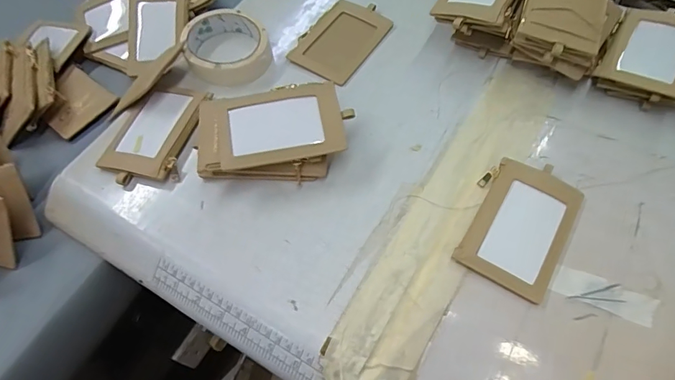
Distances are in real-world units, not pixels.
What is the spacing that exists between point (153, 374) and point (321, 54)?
55.9cm

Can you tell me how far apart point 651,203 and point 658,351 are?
12.1 cm

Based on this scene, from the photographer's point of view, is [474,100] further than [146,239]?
Yes

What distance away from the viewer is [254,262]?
0.356m

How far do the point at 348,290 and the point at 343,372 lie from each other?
6.0 centimetres

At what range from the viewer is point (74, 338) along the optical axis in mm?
413

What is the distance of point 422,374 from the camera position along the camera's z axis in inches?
12.22

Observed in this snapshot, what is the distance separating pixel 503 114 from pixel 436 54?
0.105 m

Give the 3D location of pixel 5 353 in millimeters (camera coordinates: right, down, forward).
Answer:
(-285, 141, 377)

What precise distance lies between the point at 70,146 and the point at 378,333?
41.0 centimetres

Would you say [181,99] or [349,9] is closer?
[181,99]

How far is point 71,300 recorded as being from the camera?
40.3 cm

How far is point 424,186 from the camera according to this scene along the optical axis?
38.0 centimetres

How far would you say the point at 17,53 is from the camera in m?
0.525

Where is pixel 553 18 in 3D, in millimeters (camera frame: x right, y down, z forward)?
(202, -160, 386)

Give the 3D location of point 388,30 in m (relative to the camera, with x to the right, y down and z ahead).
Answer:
(0.059, -0.182, 0.475)

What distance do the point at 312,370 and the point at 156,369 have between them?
0.468 metres

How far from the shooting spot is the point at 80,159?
0.423 meters

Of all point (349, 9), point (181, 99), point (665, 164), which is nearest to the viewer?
point (665, 164)

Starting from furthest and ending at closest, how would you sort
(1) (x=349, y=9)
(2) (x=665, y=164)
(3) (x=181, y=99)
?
(1) (x=349, y=9), (3) (x=181, y=99), (2) (x=665, y=164)

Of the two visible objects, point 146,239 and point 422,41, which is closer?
point 146,239

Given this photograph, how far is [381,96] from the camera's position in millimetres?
435

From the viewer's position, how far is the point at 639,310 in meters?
0.311
